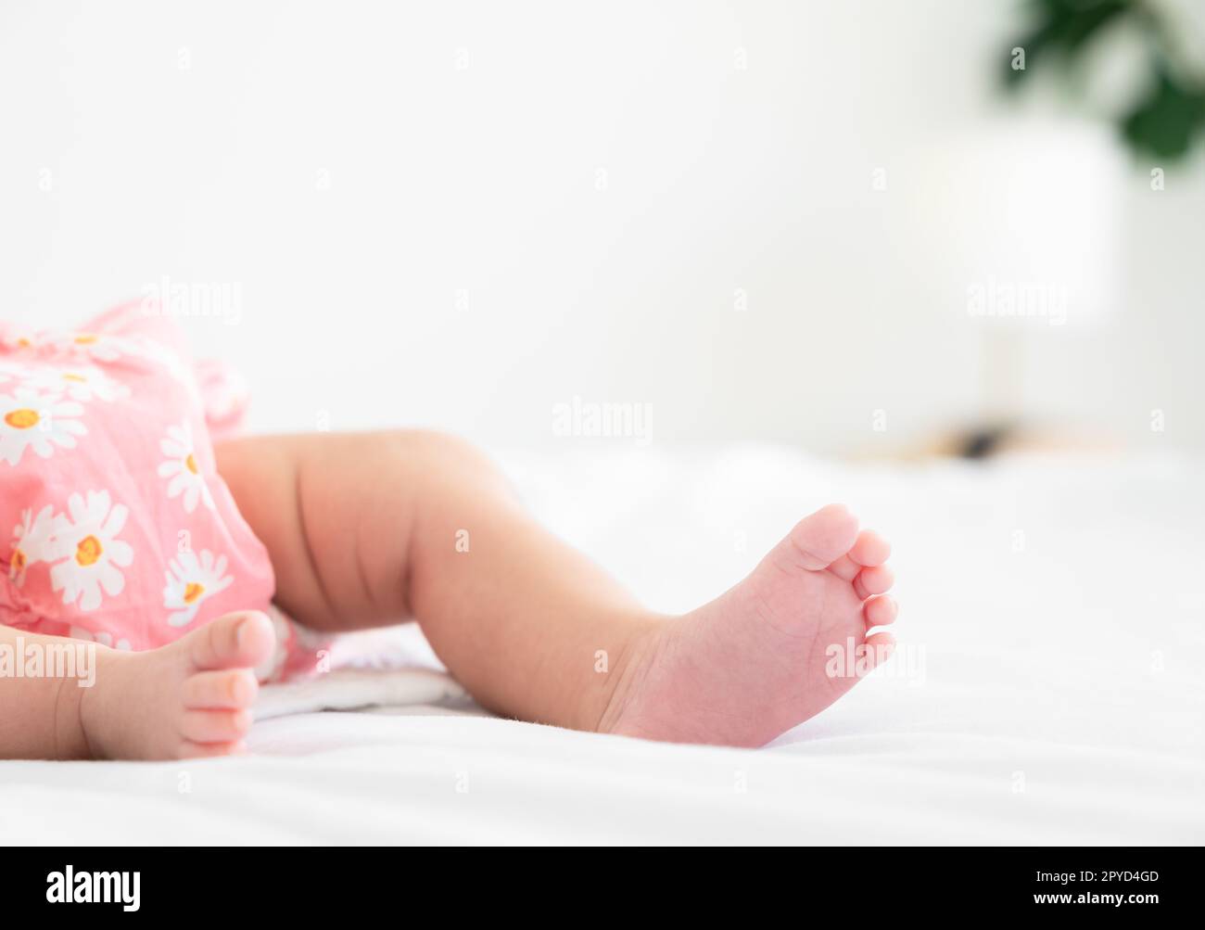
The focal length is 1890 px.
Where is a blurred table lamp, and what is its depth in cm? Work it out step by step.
Location: (1020, 245)
Edges: (988, 452), (1034, 121)
Size in the image = sqrt((1034 - 988)^2 + (452 - 121)^2) = 334 px
Physical size: about 40.0 cm
Distance from the camera = focal length * physical size / size in the image = 1890 * 40.0 / 334 = 226.3 cm
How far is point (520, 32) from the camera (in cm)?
220.8
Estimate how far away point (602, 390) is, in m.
2.331
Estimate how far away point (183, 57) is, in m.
1.936
